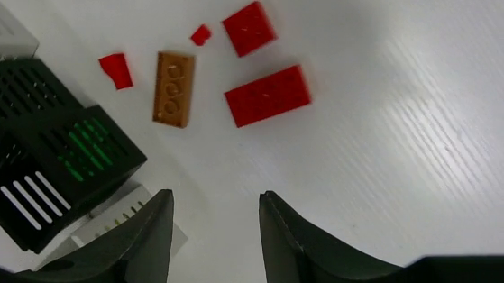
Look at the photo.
Operator: Reading the photo left to right like a line of English text, do you come to the orange-brown brick near x=174, y=89 before or after the photo's centre?
A. before
B. after
Robot: A.
Operator: If the two objects switched spots, which would shift left in the camera's view, the long red brick near x=267, y=94 or the orange-brown brick near x=174, y=89?
A. the long red brick
B. the orange-brown brick
Robot: A.
